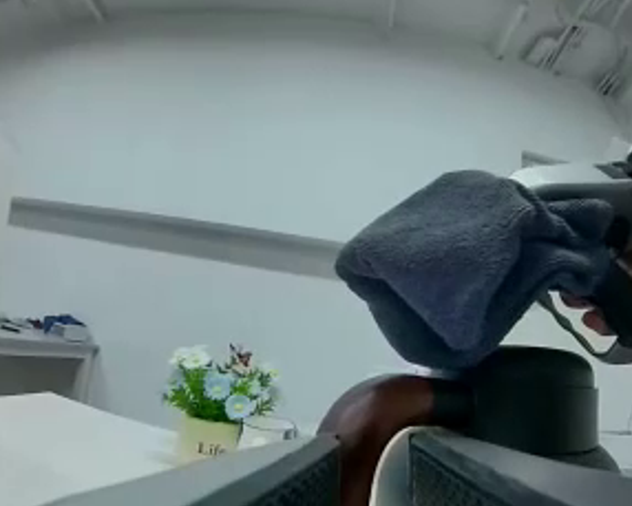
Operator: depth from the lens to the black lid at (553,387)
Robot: 12 centimetres.
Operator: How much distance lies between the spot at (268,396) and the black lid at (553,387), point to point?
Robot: 43 centimetres.
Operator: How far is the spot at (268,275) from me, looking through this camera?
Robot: 175 centimetres.
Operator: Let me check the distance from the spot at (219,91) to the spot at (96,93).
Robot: 95 centimetres.
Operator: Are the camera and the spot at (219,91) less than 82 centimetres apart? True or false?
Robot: False.
